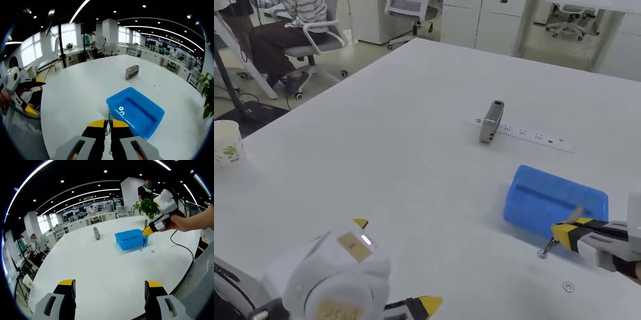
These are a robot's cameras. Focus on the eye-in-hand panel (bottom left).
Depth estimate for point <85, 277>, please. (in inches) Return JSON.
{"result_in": 9}
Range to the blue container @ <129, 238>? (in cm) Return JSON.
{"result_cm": 43}
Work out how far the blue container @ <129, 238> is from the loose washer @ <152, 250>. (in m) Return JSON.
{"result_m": 0.18}
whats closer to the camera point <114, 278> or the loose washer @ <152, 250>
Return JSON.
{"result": "point <114, 278>"}
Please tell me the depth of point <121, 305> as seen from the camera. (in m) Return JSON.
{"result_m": 0.14}
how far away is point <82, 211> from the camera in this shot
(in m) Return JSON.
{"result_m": 4.59}
